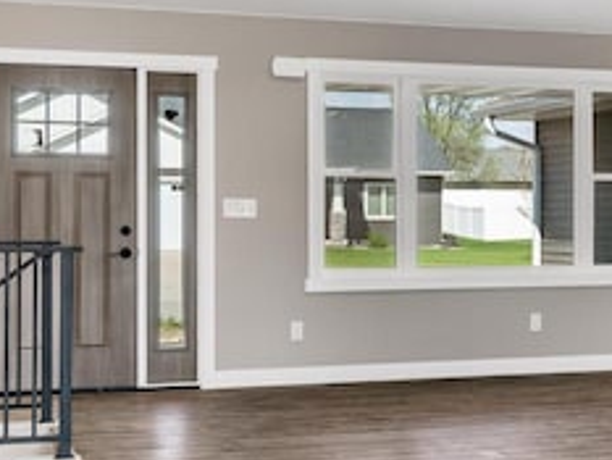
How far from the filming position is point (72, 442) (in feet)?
20.8

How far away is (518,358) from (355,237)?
1442mm

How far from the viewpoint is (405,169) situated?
8579mm

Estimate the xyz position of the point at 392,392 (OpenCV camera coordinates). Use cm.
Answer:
(55, 104, 788)

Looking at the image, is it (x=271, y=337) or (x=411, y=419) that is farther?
(x=271, y=337)

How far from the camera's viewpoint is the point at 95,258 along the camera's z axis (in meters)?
8.29

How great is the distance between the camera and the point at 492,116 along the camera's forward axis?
8750mm

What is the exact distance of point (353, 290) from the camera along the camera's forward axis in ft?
27.5

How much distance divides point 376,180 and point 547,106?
1.39 meters

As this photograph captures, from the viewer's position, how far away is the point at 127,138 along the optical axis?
27.3ft

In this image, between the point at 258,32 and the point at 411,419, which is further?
the point at 258,32

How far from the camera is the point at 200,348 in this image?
830cm

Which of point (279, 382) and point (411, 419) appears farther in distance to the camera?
point (279, 382)

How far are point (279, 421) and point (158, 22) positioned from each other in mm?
2872

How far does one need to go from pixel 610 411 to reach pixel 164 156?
11.1 feet

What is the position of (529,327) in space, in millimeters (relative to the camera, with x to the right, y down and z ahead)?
(1579, 693, 8658)

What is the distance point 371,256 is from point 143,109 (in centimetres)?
178

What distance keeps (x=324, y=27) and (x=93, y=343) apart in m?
2.57

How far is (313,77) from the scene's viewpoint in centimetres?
838

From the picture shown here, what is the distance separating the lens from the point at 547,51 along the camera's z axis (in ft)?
28.6

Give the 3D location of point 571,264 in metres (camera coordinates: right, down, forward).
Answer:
(1.91, 0.25, 8.76)
